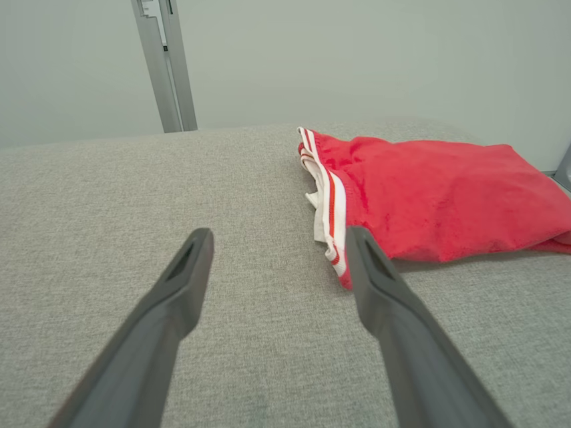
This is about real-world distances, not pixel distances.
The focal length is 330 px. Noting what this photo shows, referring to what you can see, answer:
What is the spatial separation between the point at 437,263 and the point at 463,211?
4.0 centimetres

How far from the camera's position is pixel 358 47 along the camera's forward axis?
2.179 feet

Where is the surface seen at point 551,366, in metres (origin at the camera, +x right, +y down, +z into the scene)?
(0.141, 0.081, 0.178)

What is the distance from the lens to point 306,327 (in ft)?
0.620

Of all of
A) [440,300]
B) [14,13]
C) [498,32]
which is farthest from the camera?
[498,32]

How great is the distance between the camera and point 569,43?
0.711m

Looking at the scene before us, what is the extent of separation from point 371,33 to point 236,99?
30.0 centimetres

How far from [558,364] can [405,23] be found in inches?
26.01

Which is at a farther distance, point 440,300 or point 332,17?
point 332,17

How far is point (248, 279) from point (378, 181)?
0.118 m

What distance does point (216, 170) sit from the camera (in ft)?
1.049

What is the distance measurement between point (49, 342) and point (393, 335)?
0.191 metres

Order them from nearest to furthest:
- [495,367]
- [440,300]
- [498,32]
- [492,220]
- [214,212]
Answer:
[495,367] < [440,300] < [492,220] < [214,212] < [498,32]

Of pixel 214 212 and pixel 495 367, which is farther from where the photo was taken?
pixel 214 212

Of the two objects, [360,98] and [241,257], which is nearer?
[241,257]

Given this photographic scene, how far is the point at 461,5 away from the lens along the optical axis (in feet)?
2.102

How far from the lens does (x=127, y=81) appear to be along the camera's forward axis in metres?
0.630

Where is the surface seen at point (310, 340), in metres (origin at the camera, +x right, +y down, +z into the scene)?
(0.014, 0.070, 0.183)

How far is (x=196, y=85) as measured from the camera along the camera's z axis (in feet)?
2.182

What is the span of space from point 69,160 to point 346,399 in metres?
0.358

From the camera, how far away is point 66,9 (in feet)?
1.778

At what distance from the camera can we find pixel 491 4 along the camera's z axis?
0.645 m

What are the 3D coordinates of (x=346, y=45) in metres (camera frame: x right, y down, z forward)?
(0.121, -0.339, 0.658)
